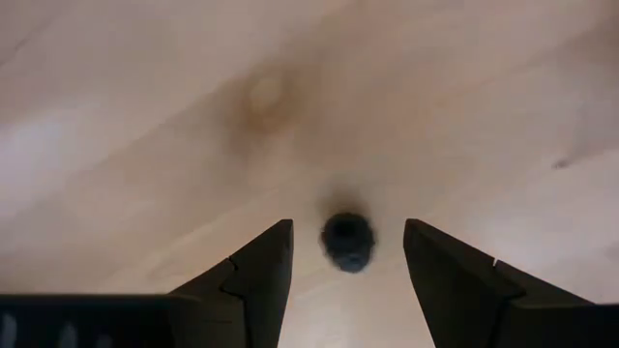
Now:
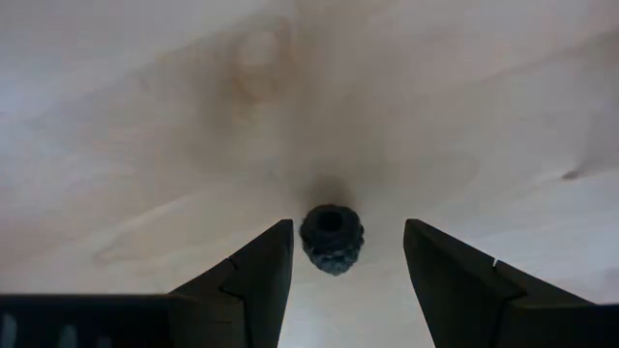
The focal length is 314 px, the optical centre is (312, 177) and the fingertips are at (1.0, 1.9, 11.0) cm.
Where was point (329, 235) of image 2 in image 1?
[345, 239]
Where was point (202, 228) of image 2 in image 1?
[235, 243]
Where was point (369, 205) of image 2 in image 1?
[380, 209]
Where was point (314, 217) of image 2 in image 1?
[332, 224]
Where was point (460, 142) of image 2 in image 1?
[459, 145]
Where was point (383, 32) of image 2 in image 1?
[380, 58]
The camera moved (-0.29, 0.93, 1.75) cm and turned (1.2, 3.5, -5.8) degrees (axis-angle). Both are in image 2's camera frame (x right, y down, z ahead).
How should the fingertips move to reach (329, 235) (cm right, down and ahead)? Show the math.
Same point in image 1: (345, 239)
Lens distortion: small
Corrected for the turn = (345, 239) rotated by (-1.2, -3.5, 5.8) degrees = (319, 248)
Parallax in y = 248 - 235 = 13 px
Pixels from centre = 248 - 177 = 71 px
Depth = (focal length · move down - pixels from centre · move ahead) / parallax = (314 · 0.93 - 71 · 1.75) / 13 = (292.02 - 124.25) / 13 = 167.77 / 13 = 12.9 cm
Right of the camera = (x - centre x) · depth / focal length = (329 - 312) · 12.9 / 314 = 0.7 cm
Down from the camera = (y - centre y) · depth / focal length = (235 - 177) · 12.9 / 314 = 2.4 cm
From the fingertips = (right, down, depth) - fingertips = (0.7, 2.4, 12.9) - (1.0, 1.9, 11.0) = (-0.3, 0.5, 1.9) cm
Is that point where the fingertips would close? no
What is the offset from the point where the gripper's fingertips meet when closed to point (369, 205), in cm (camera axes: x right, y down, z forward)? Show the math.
Same point in image 1: (380, 209)
Lens distortion: small
Corrected for the turn = (380, 209) rotated by (-1.2, -3.5, 5.8) degrees = (356, 221)
Parallax in y = 221 - 205 = 16 px
Pixels from centre = 221 - 177 = 44 px
Depth = (focal length · move down - pixels from centre · move ahead) / parallax = (314 · 0.93 - 44 · 1.75) / 16 = (292.02 - 77) / 16 = 215.02 / 16 = 13.4 cm
Right of the camera = (x - centre x) · depth / focal length = (369 - 312) · 13.4 / 314 = 2.4 cm
Down from the camera = (y - centre y) · depth / focal length = (205 - 177) · 13.4 / 314 = 1.2 cm
From the fingertips = (right, down, depth) - fingertips = (2.4, 1.2, 13.4) - (1.0, 1.9, 11.0) = (1.4, -0.7, 2.4) cm
Is that point where the fingertips would close? no
